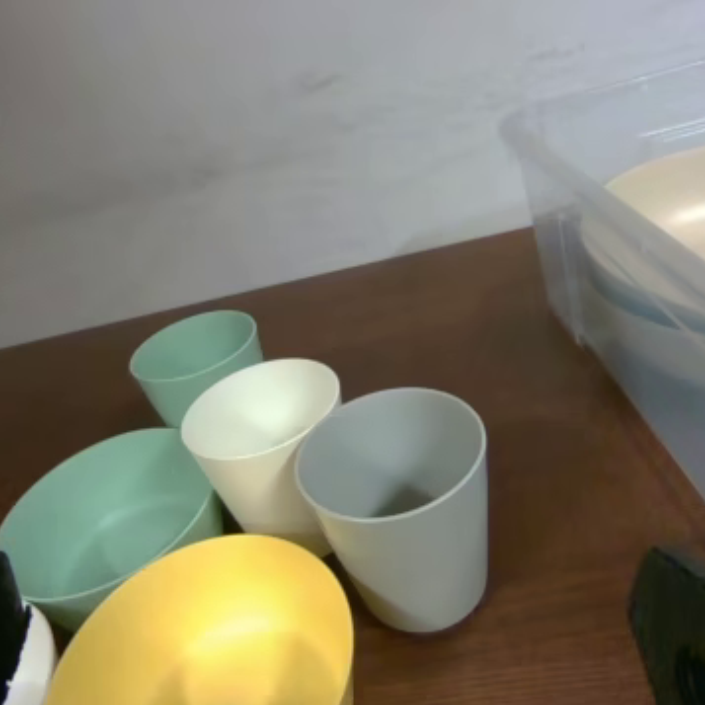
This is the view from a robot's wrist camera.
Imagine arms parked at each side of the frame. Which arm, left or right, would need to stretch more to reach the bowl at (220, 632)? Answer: right
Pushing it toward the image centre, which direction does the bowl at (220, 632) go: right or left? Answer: right
